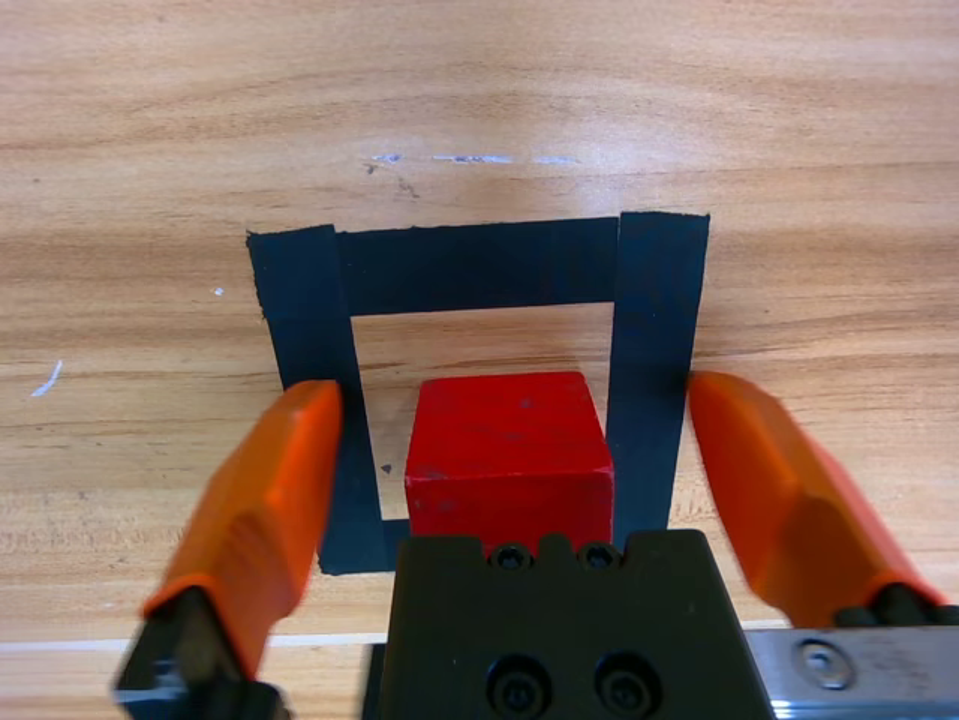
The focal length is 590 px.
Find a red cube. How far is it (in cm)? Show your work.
Pixel: (510, 450)
Opposite edges: (408, 461), (610, 461)
Size in the image = 610 - 408 = 202 px
True size ≈ 3.9 cm
Distance = focal length * true size / size in the image = 590 * 3.9 / 202 = 11.4 cm
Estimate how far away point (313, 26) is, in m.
0.113
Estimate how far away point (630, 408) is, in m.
0.151
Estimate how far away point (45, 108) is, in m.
0.119
